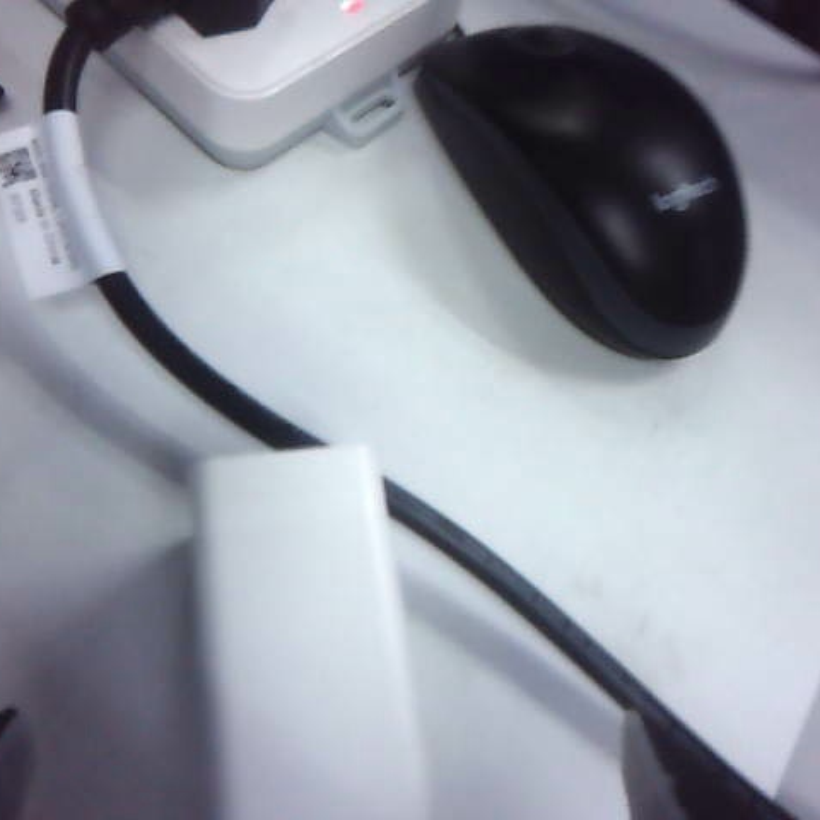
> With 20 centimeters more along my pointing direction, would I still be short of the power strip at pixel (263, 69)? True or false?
false
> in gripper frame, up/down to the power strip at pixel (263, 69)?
6.1 centimeters up
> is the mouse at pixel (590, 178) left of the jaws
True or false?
false
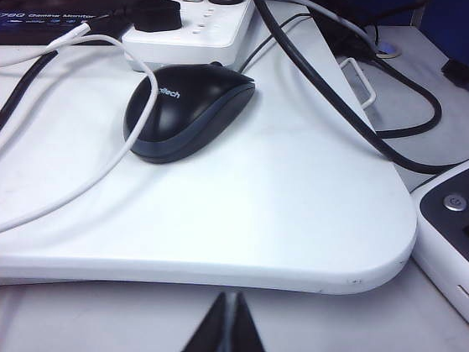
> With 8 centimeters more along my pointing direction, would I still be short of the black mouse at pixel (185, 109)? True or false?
true
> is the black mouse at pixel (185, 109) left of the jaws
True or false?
true
